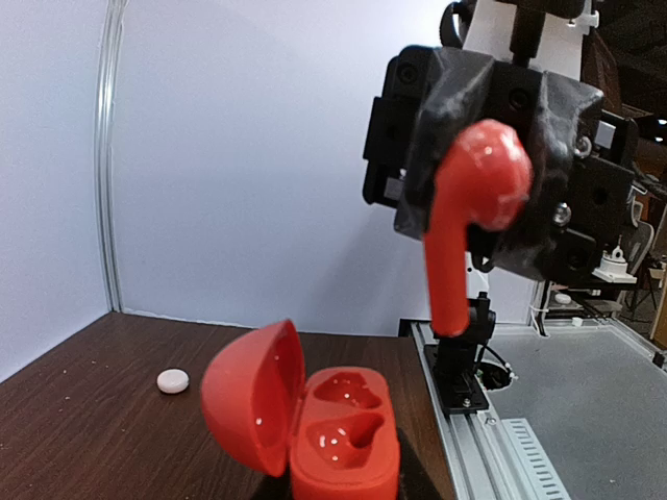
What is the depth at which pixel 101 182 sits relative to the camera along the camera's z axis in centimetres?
68.6

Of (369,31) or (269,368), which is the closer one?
(269,368)

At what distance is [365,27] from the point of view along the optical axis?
1.982 ft

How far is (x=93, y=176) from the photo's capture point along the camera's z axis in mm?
667

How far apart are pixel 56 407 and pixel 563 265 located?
0.59 m

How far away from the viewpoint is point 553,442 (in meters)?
0.36

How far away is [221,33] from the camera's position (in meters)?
0.62

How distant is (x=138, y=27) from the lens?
615mm

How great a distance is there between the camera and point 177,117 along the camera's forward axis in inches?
26.26

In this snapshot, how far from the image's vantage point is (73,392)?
0.41m

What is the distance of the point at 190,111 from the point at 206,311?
17.82 inches

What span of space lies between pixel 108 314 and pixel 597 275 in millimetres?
1526

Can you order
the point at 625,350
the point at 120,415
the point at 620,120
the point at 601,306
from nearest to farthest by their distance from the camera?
the point at 620,120
the point at 120,415
the point at 625,350
the point at 601,306

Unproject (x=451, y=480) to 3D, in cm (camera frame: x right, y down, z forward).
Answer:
(12.0, 24.2, 32.2)

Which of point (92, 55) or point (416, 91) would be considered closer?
point (416, 91)

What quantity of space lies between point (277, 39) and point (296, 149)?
0.25m

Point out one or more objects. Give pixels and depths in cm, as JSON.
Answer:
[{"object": "red-orange earbud", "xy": [450, 250], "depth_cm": 4.5}, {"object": "worktop", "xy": [63, 417], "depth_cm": 34.8}, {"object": "red-orange charging case", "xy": [339, 432], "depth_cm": 6.9}]

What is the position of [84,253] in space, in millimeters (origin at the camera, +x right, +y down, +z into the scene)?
(-593, -16, 657)
